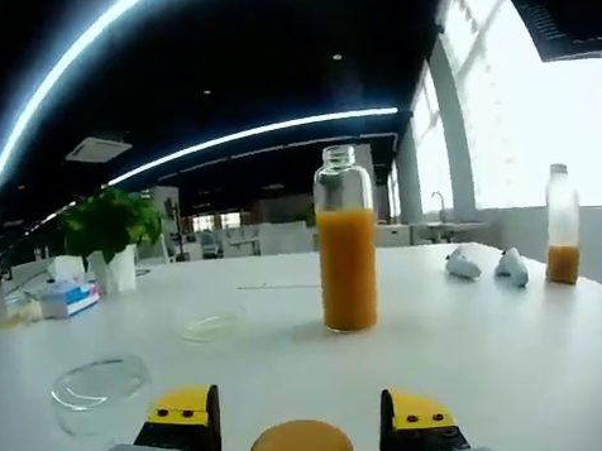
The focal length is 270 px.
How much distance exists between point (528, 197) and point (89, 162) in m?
5.772

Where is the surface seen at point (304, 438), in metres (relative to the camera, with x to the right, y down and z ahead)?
(0.001, 0.100, 0.097)

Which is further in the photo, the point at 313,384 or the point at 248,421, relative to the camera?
the point at 313,384

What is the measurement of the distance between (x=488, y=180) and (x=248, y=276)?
1.692m

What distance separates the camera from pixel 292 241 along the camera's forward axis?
265.8 centimetres

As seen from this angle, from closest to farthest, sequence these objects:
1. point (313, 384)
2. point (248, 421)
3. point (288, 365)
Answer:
point (248, 421) → point (313, 384) → point (288, 365)

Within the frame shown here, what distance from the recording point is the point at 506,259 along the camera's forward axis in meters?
0.400

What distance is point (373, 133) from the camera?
5117 mm

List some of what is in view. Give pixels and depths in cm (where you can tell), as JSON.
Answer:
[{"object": "open bottle", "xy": [345, 255], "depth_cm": 28.3}, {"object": "white table", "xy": [549, 366]}, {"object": "smaller bottle", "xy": [562, 244]}]

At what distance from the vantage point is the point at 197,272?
36.11 inches

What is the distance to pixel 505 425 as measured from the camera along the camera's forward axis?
89 mm

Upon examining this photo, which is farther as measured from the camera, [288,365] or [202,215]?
[202,215]

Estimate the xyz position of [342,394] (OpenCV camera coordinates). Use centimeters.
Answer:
(3.0, 12.3, 16.6)

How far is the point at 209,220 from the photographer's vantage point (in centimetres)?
525.0

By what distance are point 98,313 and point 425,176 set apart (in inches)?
155.79

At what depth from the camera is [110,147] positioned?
3211 millimetres

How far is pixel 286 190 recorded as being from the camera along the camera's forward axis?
533.5 centimetres

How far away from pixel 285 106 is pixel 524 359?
4.065 meters
